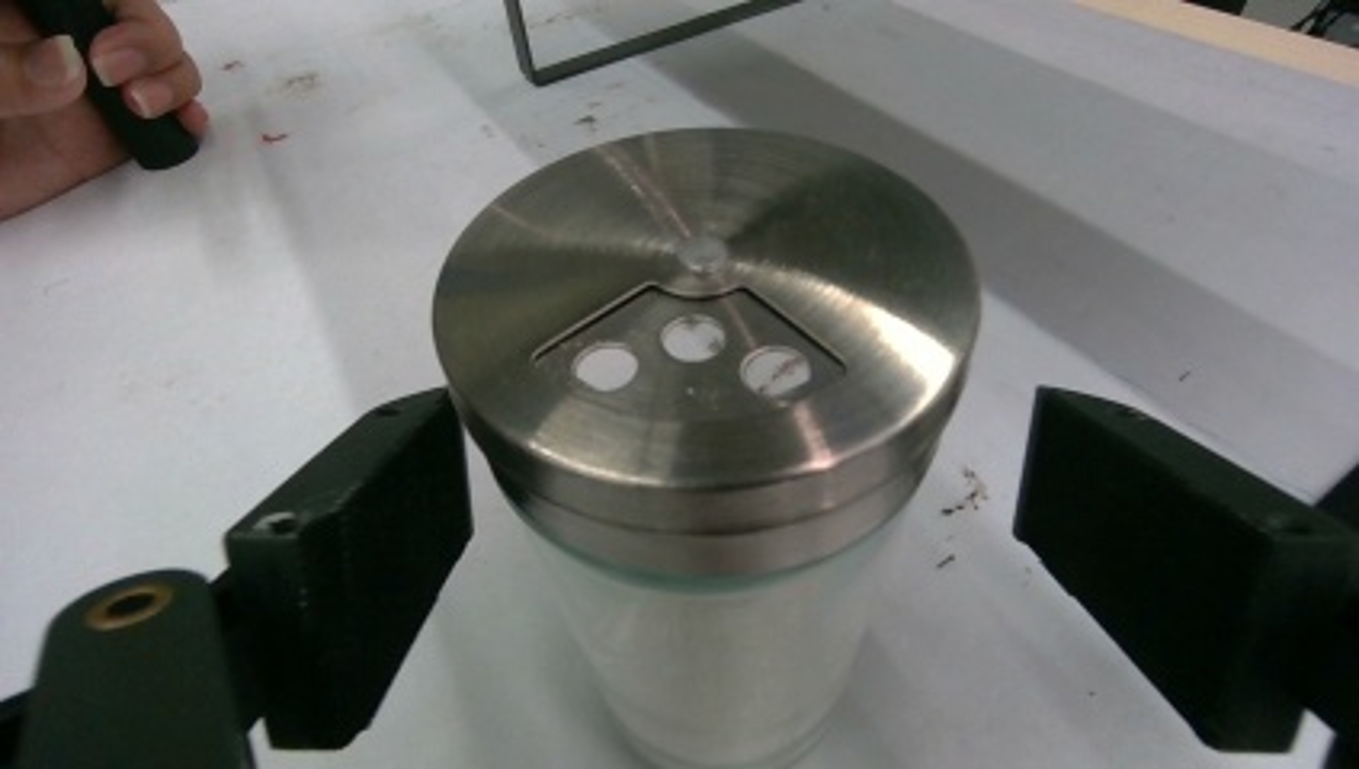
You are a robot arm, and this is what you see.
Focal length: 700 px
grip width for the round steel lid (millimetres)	41
